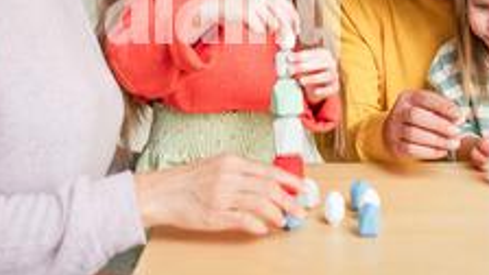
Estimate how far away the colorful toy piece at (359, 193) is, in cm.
126.8
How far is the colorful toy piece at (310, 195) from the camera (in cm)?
126.8
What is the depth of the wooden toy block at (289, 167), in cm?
126.0
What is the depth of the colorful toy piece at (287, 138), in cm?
125.3
